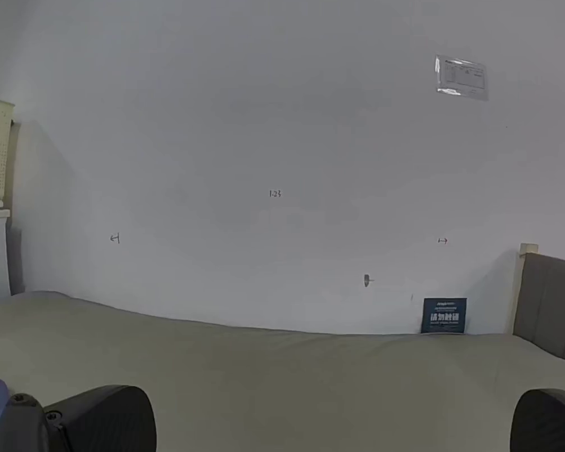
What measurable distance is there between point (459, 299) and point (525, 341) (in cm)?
29.6

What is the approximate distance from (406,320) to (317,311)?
1.090 feet

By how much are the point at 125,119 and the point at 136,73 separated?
0.637 ft

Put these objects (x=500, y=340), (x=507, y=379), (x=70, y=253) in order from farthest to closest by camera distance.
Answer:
(x=70, y=253) > (x=500, y=340) > (x=507, y=379)

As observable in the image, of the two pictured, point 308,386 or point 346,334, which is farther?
point 346,334

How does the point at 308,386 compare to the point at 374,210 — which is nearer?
the point at 308,386

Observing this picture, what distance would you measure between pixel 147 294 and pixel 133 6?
123.5 cm

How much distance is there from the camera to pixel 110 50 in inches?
45.27

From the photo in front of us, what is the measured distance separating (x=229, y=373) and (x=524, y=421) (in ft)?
2.519

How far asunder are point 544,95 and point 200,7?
1.481 metres

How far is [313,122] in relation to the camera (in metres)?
1.076

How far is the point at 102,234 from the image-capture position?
1.191m

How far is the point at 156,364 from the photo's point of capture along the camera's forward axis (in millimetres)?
746

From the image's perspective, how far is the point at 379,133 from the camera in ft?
3.457

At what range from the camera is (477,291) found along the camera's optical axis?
40.73 inches

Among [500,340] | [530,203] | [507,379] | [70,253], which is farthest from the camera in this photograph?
[70,253]

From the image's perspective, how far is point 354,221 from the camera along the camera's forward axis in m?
1.079

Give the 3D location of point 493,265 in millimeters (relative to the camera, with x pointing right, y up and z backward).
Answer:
(794, -149, -1024)

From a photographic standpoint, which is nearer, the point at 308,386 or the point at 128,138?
the point at 308,386

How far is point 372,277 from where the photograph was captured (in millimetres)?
1080

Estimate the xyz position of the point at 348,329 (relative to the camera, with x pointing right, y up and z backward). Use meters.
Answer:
(0.230, -0.375, -1.095)

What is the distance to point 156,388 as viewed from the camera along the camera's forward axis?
634 mm

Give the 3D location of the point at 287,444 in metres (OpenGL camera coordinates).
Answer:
(-0.005, -0.383, -0.480)
